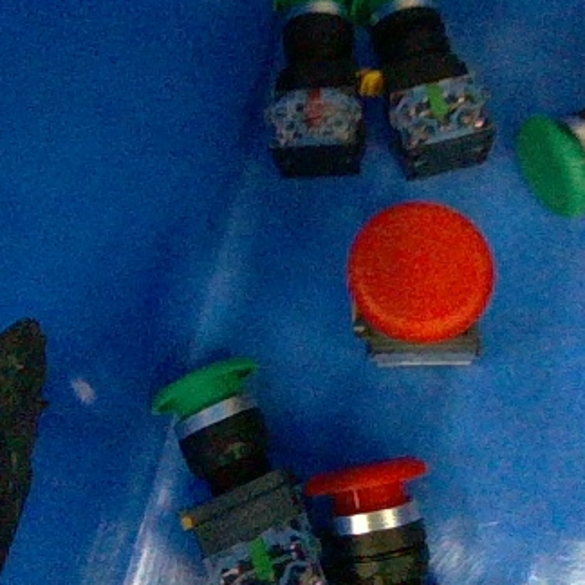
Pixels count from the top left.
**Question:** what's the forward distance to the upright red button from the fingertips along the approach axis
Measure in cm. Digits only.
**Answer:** 8

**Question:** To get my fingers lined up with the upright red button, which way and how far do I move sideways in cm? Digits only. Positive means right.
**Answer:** 3

